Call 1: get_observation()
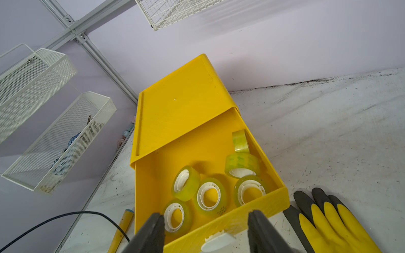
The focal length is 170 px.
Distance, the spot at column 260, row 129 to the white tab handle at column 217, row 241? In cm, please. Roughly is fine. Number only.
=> 34
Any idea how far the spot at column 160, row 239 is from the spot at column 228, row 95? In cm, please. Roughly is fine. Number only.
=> 21
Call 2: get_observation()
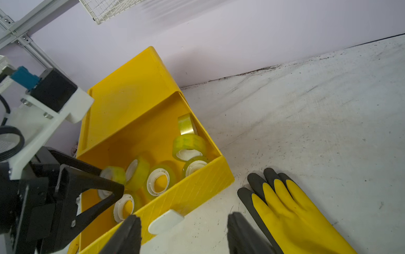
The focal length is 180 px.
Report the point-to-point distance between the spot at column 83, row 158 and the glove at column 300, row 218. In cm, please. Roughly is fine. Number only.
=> 34
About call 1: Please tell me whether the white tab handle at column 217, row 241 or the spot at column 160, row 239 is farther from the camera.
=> white tab handle at column 217, row 241
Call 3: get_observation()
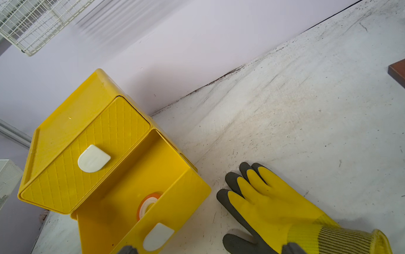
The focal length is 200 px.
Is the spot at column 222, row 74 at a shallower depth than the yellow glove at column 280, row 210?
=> No.
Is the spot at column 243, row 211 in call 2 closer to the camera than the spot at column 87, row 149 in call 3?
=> No.
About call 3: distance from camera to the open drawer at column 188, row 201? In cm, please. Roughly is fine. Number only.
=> 27
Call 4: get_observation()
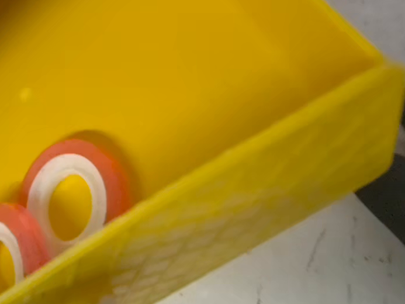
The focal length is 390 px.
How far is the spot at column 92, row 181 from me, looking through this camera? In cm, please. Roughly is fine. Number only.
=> 15
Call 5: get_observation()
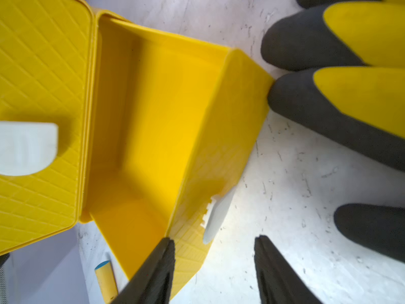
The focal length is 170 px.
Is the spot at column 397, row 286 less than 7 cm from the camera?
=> No.
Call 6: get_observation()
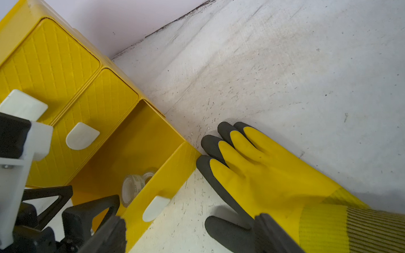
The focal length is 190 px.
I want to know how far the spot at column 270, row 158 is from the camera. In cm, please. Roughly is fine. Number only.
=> 24
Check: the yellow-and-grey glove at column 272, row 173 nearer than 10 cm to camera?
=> No.
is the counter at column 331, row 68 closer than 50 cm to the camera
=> Yes.
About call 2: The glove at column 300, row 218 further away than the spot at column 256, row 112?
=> No.
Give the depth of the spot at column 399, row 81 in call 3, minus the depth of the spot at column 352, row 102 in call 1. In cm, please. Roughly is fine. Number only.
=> -8
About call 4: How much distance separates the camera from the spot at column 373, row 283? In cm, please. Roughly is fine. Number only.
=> 20
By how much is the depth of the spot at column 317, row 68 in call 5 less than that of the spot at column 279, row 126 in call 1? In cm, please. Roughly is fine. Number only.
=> 37
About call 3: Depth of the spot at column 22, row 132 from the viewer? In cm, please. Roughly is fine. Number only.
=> 74
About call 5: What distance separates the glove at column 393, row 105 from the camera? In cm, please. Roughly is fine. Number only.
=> 6
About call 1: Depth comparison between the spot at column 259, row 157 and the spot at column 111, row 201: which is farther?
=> spot at column 111, row 201
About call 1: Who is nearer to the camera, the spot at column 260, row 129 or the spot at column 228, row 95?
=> spot at column 228, row 95
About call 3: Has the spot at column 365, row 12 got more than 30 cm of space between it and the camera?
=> Yes.
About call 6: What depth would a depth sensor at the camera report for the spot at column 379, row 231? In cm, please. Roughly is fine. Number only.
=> 16
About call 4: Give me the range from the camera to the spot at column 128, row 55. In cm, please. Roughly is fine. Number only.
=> 16
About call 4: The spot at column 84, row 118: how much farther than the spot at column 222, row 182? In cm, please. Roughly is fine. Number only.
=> 7
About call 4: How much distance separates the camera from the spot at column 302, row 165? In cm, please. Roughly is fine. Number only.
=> 10
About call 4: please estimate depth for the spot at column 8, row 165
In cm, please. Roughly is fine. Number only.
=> 17
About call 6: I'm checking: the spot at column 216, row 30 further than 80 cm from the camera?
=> No.
